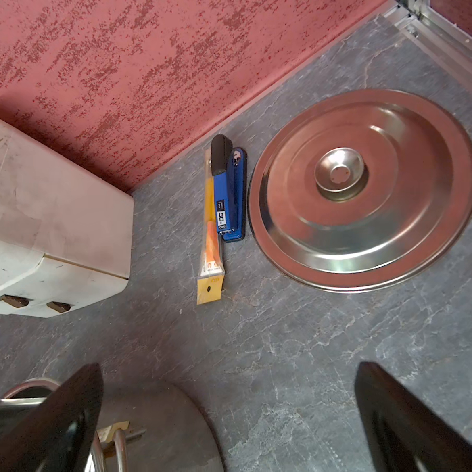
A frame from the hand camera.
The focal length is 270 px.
Input: What's the left-right separation from the fingertips to the steel lid at (362, 192)? Report lengths in cm.
Output: right 15.8
Input: what is distance of the blue stapler at (228, 158) to the camera
Report lengths in cm. Digits only.
Output: 40.7
Input: How far ahead of the fingertips is the steel lid at (362, 192), measured along the gripper's pointing direction? Report lengths in cm. Digits only.
Output: 23.8
